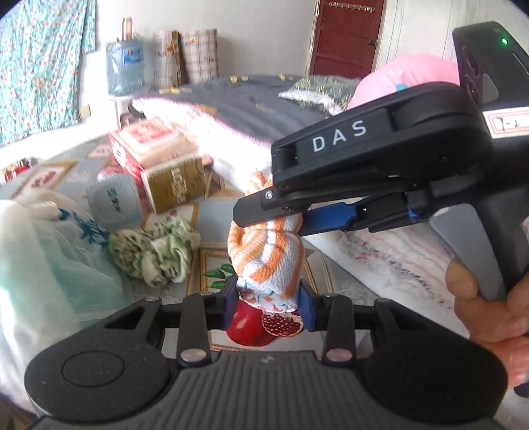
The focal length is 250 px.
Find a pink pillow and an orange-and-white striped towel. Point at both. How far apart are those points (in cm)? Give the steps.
Pink pillow: pixel (403, 72), depth ≈ 38.4 cm
Orange-and-white striped towel: pixel (267, 253), depth ≈ 13.6 cm
Difference in the image plane ≈ 43.7 cm
Depth difference = 38.4 − 13.6 = 24.8 cm
Total distance = √(difference in the image plane² + depth difference²) = √(43.7² + 24.8²) = 50.2 cm
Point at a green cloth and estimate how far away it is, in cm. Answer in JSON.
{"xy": [157, 256], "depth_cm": 19.9}
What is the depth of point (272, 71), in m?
2.113
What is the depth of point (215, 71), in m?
1.550
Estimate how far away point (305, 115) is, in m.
0.475
